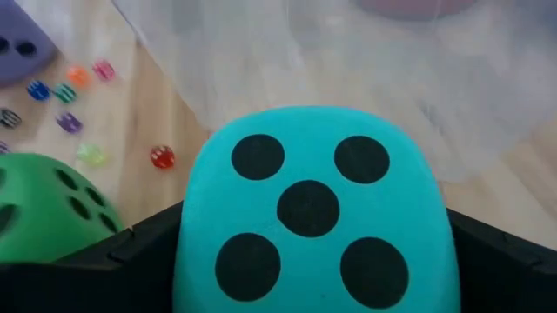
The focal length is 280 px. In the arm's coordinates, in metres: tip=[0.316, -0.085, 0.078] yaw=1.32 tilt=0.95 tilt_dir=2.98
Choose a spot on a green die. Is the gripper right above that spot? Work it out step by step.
Green die: pixel (58, 216)
Going straight down, the gripper lands at: (306, 205)
Offset right in the image: about -0.123 m
Offset up in the image: about 0.007 m, after correcting for the viewing angle (in raw pixels, the point is below the landing spot)
Image right, in the arm's axes = (cos(yaw), sin(yaw)) = (cos(1.32), sin(1.32)) = (0.248, 0.969)
Image up, in the arm's axes = (-sin(yaw), cos(yaw)) = (-0.969, 0.248)
Move = offset right * image right + offset up * image up = -0.123 * (0.248, 0.969) + 0.007 * (-0.969, 0.248) = (-0.037, -0.117) m
Target = tip + move = (0.316, -0.085) + (-0.037, -0.117) = (0.279, -0.202) m
Length of the move = sqrt((-0.037)^2 + (-0.117)^2) = 0.123 m
Lined up (within 0.02 m)? 0.123 >= 0.02, so no
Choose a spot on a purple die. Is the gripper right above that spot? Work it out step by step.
Purple die: pixel (66, 120)
Going straight down, the gripper lands at: (306, 205)
Offset right in the image: about -0.212 m
Offset up in the image: about 0.123 m
Image right, in the arm's axes = (cos(yaw), sin(yaw)) = (cos(1.32), sin(1.32)) = (0.248, 0.969)
Image up, in the arm's axes = (-sin(yaw), cos(yaw)) = (-0.969, 0.248)
Move = offset right * image right + offset up * image up = -0.212 * (0.248, 0.969) + 0.123 * (-0.969, 0.248) = (-0.172, -0.175) m
Target = tip + move = (0.316, -0.085) + (-0.172, -0.175) = (0.144, -0.260) m
Length of the move = sqrt((-0.172)^2 + (-0.175)^2) = 0.245 m
Lined up (within 0.02 m)? 0.245 >= 0.02, so no
